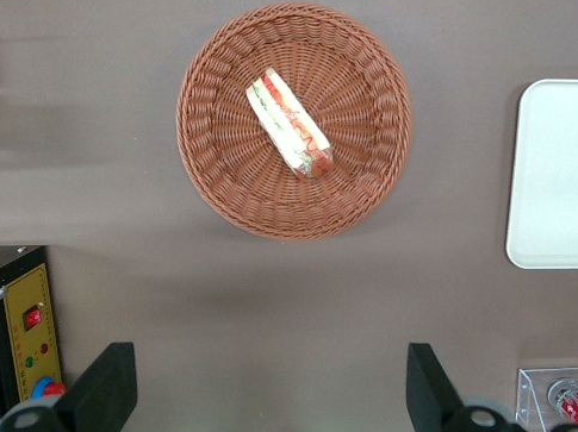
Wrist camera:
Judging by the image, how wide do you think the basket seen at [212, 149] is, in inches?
about 11.4 inches

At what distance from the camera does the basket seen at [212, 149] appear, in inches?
about 24.2 inches

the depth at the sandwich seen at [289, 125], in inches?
about 20.8 inches

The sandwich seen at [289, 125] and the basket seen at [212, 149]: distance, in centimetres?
about 13.8 centimetres

